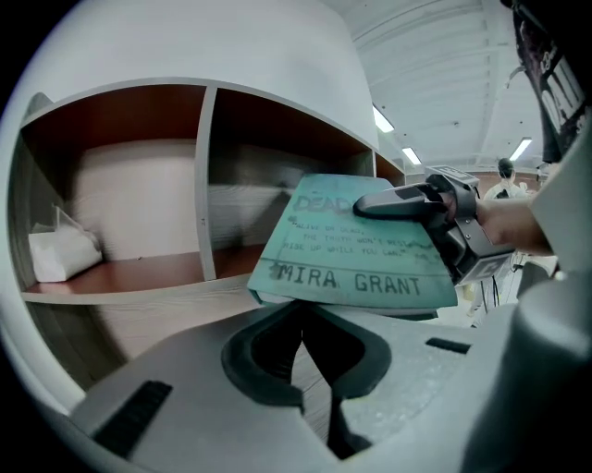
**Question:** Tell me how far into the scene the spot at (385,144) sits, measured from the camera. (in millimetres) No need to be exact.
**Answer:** 2751 mm

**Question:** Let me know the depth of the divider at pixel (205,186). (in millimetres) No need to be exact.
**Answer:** 109 mm

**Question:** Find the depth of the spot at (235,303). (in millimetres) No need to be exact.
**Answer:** 261 mm

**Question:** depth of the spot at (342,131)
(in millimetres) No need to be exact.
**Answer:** 200 mm

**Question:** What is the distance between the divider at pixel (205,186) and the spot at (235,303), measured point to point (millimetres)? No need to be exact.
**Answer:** 248 mm

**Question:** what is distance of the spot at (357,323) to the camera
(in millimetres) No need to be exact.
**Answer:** 64 mm

